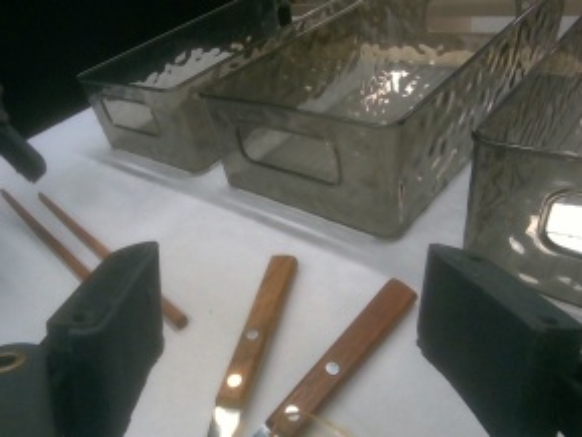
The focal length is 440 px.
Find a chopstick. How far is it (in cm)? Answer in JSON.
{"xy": [172, 313], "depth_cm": 24.9}
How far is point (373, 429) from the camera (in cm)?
17.9
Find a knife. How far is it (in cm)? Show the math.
Location: (321, 385)
Endpoints: (303, 379), (327, 400)
Size in pixels = √((327 - 303)² + (400 - 379)²) = 32 px
True size ≈ 1.3 cm
Depth = focal length × true size / size in pixels = 440 × 1.3 / 32 = 17.9 cm
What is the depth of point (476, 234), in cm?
21.2
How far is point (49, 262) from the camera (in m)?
0.324
